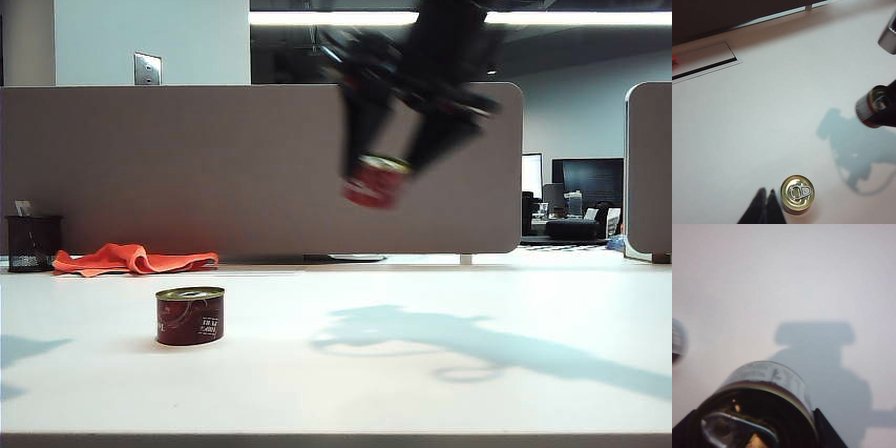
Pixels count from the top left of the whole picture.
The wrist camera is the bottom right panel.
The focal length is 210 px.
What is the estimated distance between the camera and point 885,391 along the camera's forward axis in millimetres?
225

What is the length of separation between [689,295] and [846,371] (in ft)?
0.673

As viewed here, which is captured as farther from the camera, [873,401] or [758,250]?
[758,250]

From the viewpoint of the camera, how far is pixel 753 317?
0.247 m

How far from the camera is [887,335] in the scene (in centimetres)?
23.3

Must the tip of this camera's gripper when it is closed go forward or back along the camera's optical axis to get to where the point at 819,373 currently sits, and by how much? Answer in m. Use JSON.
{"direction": "forward", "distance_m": 0.137}

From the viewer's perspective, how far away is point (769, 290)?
9.86 inches

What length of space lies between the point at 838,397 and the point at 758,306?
0.134 metres

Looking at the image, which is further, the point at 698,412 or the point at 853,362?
the point at 853,362

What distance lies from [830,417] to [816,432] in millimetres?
157

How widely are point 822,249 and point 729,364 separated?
0.173 m

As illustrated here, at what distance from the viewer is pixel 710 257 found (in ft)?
0.861

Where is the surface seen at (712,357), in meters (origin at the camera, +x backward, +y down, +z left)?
(-0.245, 0.025, 0.083)

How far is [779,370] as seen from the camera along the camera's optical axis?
0.095m

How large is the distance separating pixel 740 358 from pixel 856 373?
12.8 cm

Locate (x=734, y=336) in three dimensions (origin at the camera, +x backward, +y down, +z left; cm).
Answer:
(-24.6, 0.0, 5.8)

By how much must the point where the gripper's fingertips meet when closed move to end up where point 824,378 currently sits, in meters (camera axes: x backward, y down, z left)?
(-0.136, 0.009, -0.055)

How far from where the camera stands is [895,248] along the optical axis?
0.806ft

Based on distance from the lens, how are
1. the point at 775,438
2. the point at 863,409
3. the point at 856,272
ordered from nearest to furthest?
the point at 775,438 → the point at 863,409 → the point at 856,272

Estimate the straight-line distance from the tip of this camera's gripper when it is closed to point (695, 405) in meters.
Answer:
0.173

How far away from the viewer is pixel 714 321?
0.250m

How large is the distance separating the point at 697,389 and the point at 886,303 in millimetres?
232

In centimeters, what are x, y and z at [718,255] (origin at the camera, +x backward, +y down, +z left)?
(-26.2, -10.0, 8.1)

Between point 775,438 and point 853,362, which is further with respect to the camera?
point 853,362

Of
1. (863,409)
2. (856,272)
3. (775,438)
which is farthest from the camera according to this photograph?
(856,272)

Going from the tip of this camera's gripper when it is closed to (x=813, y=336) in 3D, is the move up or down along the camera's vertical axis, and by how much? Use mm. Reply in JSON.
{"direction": "up", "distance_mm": 37}

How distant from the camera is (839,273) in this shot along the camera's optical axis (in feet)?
0.810
